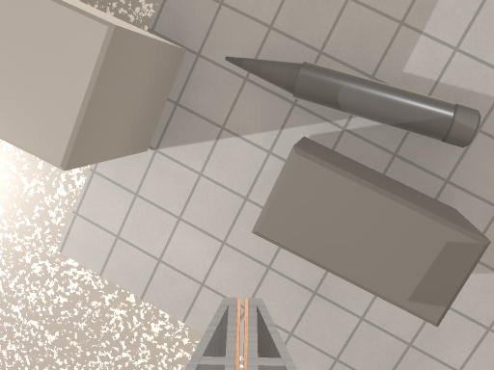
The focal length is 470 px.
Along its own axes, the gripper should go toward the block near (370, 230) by 3.7 centimeters to the right and 1.0 centimeters up.
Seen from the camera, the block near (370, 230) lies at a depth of 13.7 centimeters.
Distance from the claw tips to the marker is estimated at 8.9 centimeters.
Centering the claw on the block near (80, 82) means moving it 4.4 centimeters to the left and 5.0 centimeters up.
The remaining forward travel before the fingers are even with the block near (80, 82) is 3.9 centimeters.
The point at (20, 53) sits 9.5 centimeters from the gripper's fingertips.
